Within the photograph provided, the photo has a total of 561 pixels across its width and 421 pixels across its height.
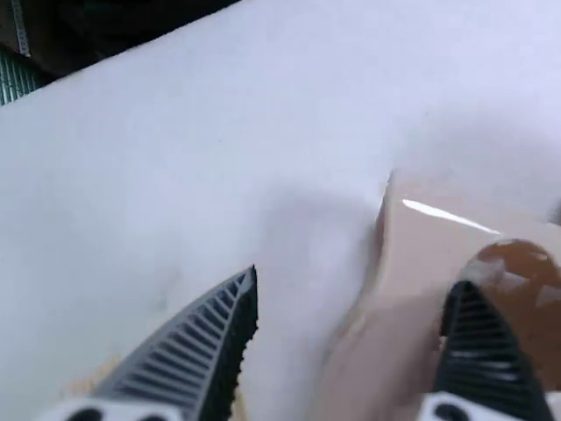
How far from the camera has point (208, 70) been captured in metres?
0.210

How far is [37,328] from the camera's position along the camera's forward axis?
0.695 ft

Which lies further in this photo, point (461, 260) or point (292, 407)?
point (292, 407)

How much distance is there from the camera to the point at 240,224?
0.651ft

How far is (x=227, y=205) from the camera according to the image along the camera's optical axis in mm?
201

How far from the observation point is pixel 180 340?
0.099 metres

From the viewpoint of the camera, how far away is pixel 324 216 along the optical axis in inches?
7.55

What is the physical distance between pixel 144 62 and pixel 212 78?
0.134 feet

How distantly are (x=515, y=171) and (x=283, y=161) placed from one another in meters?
0.105

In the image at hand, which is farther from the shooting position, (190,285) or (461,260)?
(190,285)

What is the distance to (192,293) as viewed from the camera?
19.7cm

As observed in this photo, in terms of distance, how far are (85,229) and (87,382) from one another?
7.9 cm

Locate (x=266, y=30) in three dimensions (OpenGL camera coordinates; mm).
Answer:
(-3, 91, -206)

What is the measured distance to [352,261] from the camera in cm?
18.7

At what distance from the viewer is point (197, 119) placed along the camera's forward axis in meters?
0.210

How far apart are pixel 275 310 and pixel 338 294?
0.101ft

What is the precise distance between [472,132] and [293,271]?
105 millimetres

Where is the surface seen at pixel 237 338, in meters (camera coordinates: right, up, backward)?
(-0.010, -0.036, -0.110)

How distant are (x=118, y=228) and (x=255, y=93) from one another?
0.102 meters

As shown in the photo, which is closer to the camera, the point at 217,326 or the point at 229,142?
the point at 217,326

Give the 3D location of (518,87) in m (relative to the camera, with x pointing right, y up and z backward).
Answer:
(0.113, 0.055, -0.183)
